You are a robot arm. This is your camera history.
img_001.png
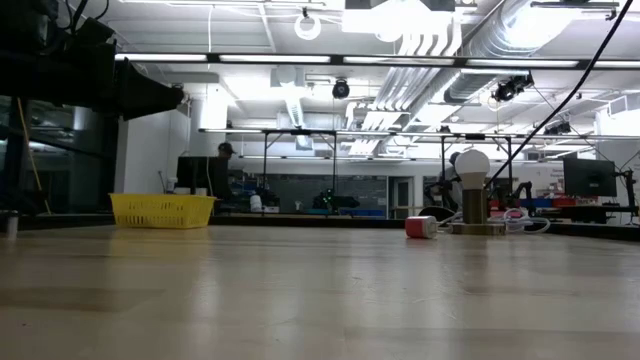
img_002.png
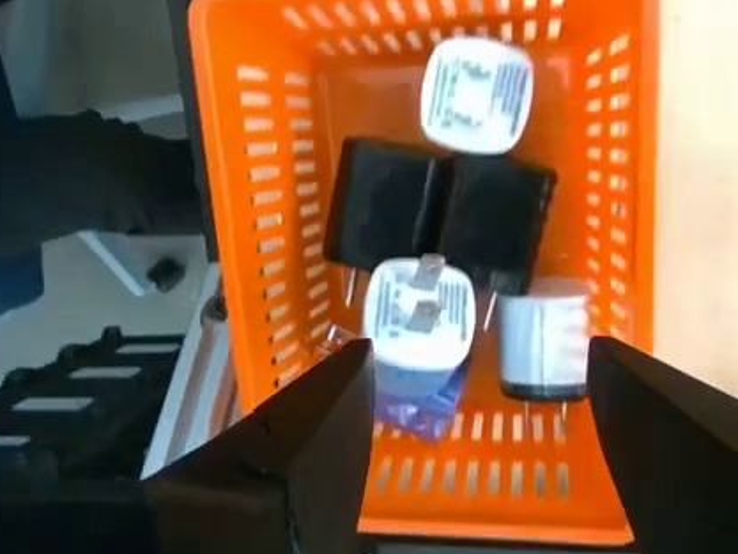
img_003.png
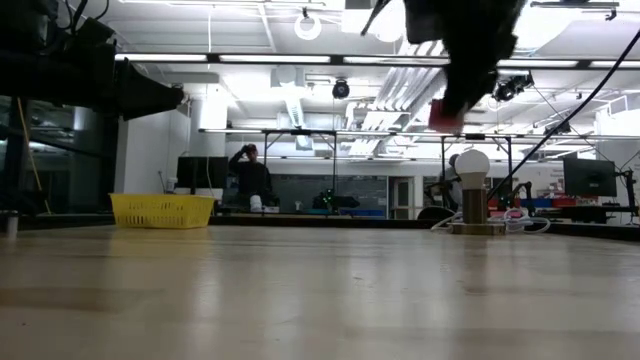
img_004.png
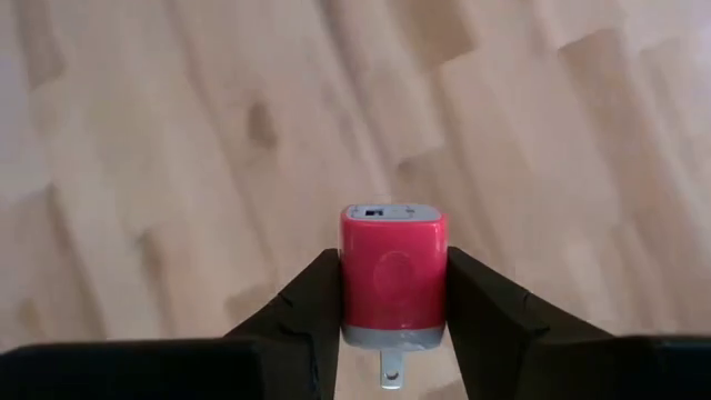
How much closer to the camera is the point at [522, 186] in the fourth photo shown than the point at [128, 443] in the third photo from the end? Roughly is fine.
8 cm
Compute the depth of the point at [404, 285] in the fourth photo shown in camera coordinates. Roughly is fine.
about 9 cm
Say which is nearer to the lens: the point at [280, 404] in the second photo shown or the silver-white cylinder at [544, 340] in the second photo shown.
the point at [280, 404] in the second photo shown
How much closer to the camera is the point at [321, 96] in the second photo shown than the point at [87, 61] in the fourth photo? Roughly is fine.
6 cm
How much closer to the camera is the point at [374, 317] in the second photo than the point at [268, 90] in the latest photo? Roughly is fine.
9 cm
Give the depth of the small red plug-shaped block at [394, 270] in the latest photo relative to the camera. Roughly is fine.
about 9 cm
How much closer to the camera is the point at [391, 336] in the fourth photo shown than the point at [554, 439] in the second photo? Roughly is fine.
10 cm
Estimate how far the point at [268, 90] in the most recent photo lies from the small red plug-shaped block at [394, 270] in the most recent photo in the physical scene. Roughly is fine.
about 20 cm
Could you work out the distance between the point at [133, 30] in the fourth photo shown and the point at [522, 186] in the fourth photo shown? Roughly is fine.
about 30 cm
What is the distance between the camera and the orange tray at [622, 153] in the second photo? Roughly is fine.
about 14 cm
